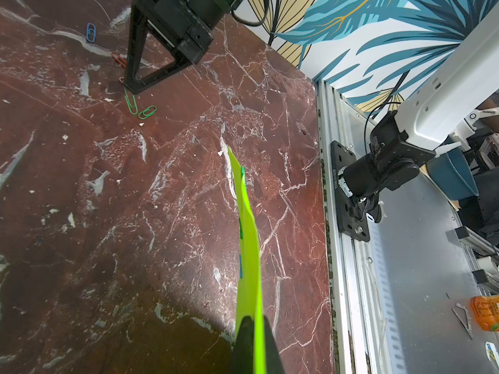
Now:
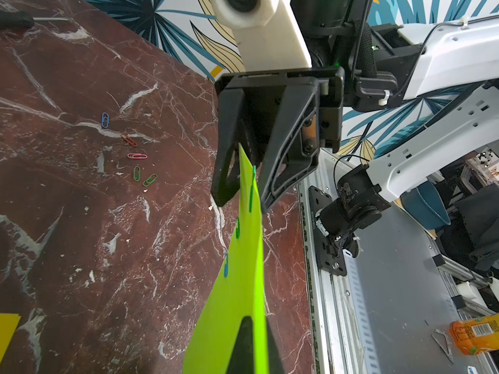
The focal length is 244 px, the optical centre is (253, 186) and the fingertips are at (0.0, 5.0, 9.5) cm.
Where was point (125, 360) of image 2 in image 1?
[113, 322]
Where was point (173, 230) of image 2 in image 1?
[176, 174]
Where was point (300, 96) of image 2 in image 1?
out of view
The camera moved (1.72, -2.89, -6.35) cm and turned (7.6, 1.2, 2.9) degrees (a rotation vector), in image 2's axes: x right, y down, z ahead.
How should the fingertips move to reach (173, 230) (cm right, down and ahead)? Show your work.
Match in image 1: (176, 174)
Lens distortion: small, but non-square pixels can throw off triangulation
Estimated depth ≈ 34.0 cm
Right of the camera ≈ -11.2 cm
Down from the camera ≈ 5.7 cm
From the fingertips = (right, down, depth) - fingertips = (-11.2, 5.7, 34.0) - (0.0, 5.0, 9.5) = (-11.2, 0.7, 24.5) cm
Is that point where the fingertips would close? no
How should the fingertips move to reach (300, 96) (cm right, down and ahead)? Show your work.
Match in image 1: out of view, so can't triangulate
Estimated depth ≈ 16.1 cm
Right of the camera ≈ 3.1 cm
Down from the camera ≈ -5.6 cm
From the fingertips = (right, down, depth) - fingertips = (3.1, -5.6, 16.1) - (0.0, 5.0, 9.5) = (3.1, -10.6, 6.6) cm
Is that point where the fingertips would close? no
